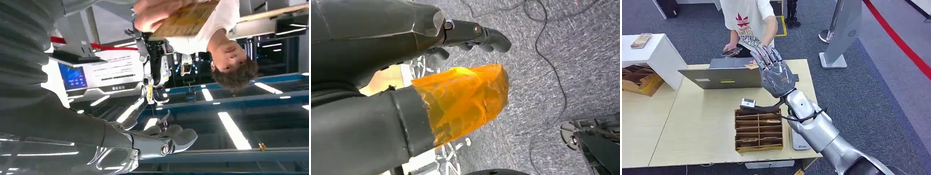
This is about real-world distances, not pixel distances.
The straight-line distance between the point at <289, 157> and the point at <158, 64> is 6.6 feet.
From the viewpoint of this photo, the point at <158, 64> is 6.3 feet away.
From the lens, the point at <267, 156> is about 6.7 feet away.
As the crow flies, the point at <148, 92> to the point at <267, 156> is 5.8 feet.
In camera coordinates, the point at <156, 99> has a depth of 6.6 feet.
